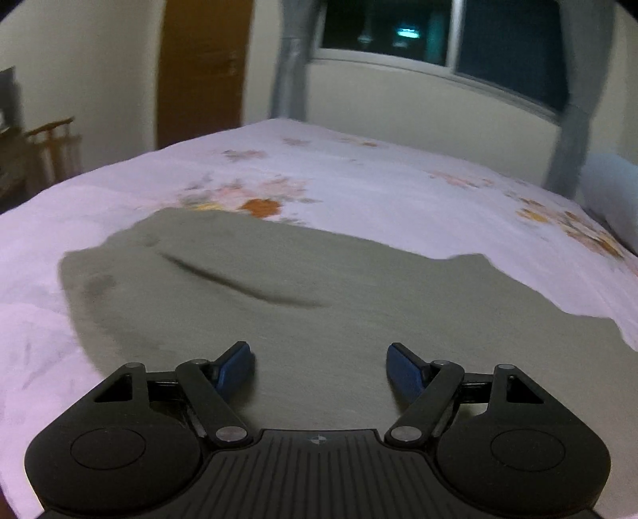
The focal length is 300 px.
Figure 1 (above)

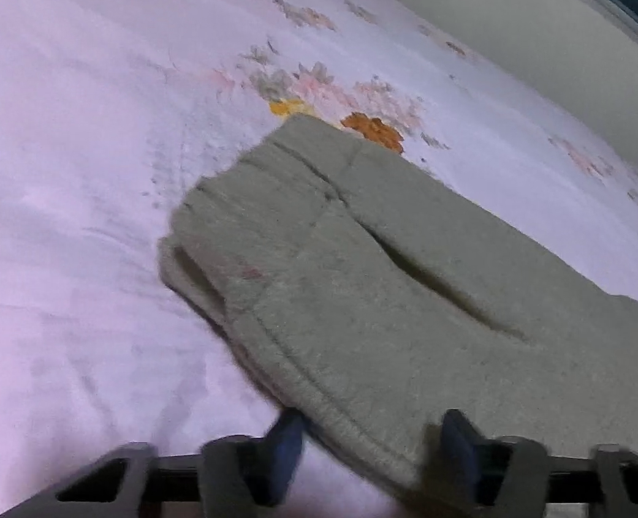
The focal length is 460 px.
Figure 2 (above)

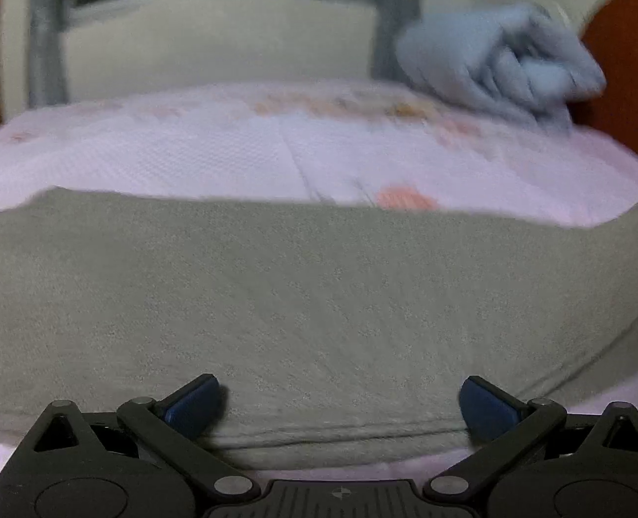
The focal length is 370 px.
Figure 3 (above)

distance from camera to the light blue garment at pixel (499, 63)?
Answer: ~74.5 cm
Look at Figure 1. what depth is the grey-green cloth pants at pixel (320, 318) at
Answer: ~19.1 cm
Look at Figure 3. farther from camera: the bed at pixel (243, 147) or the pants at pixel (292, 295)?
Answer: the bed
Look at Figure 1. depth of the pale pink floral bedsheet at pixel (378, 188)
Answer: ~49.6 cm
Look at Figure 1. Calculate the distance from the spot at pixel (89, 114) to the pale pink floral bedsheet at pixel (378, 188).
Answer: ~198.0 cm
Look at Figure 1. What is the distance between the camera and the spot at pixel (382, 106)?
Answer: ~143.1 cm
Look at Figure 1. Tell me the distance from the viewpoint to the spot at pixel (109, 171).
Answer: ~46.0 cm
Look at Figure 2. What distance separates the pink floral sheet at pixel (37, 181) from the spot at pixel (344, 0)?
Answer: ~77.8 cm
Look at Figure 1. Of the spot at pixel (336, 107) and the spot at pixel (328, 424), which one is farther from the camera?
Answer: the spot at pixel (336, 107)
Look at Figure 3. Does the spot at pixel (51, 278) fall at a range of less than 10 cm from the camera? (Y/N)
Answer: N
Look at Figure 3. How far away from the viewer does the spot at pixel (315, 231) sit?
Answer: ~26.7 cm
